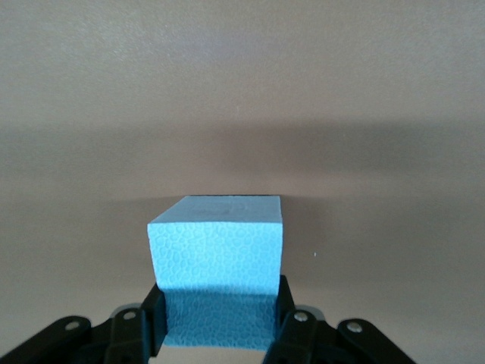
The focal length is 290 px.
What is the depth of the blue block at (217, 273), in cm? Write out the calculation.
Physical span ≈ 5.7 cm
Endpoints: (154, 273), (280, 273)
Apparent span = 280 − 154 = 126 px
Depth = focal length × physical span / apparent span = 290 × 5.7 / 126 = 13.1 cm
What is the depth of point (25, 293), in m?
0.218
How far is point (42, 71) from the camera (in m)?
0.170
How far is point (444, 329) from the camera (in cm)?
21.3
